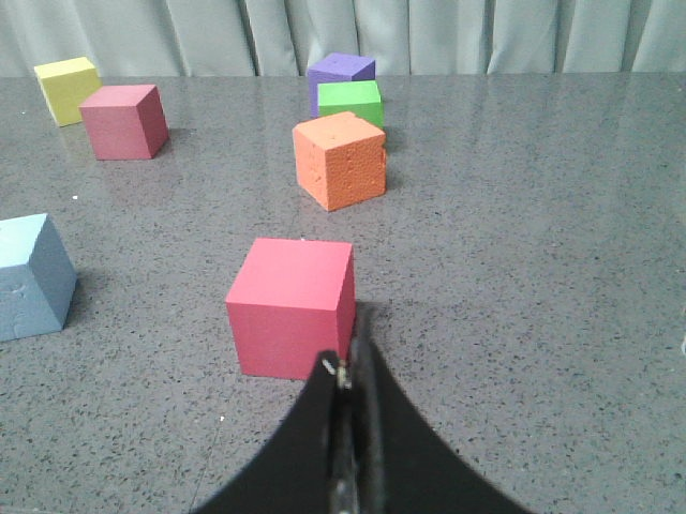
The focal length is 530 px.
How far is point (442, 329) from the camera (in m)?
0.34
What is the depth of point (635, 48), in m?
0.70
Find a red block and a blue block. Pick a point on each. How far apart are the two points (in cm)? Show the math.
Red block: at (292, 295), depth ≈ 28.6 cm
Blue block: at (36, 270), depth ≈ 33.7 cm
Offset in the image plane ≈ 16.6 cm
Depth offset = 33.7 − 28.6 = 5.1 cm
Straight-line distance = √(offset in the image plane² + depth offset²) = √(16.6² + 5.1²) = 17.4 cm
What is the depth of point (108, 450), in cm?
28.3
